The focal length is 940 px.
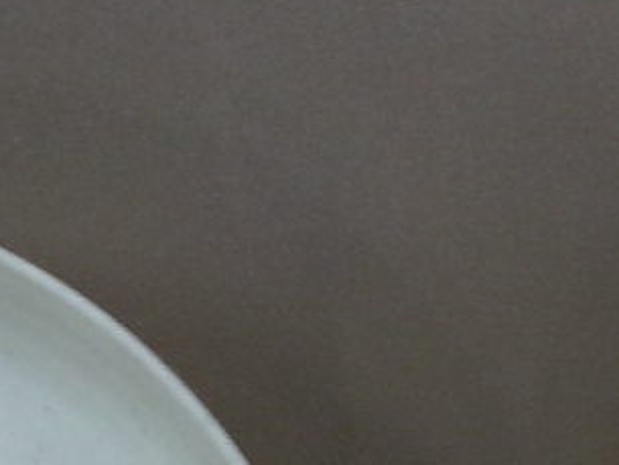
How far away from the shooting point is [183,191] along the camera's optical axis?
0.548 ft

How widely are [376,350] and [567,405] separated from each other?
3.4 cm

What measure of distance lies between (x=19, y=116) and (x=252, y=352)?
0.060 meters

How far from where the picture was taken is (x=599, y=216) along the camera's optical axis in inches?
6.49

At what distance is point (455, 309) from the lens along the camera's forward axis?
0.166 metres

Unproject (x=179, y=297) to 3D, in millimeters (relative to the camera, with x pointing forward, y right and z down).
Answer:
(167, -23, 12)

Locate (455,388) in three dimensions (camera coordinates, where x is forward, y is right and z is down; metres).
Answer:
(0.166, 0.025, 0.027)

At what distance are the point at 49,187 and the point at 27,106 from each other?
0.015m

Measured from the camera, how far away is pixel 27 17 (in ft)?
0.550

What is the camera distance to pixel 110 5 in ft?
0.549

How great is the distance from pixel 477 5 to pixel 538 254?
45mm

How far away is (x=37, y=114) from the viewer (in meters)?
0.168

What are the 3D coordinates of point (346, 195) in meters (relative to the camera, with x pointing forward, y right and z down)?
(0.166, 0.006, -0.006)

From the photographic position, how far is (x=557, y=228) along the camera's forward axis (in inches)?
6.50

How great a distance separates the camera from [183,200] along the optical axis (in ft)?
0.548

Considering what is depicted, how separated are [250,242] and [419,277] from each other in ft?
0.099

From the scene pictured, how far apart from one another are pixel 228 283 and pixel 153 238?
0.016 meters

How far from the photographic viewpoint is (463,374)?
0.166 metres
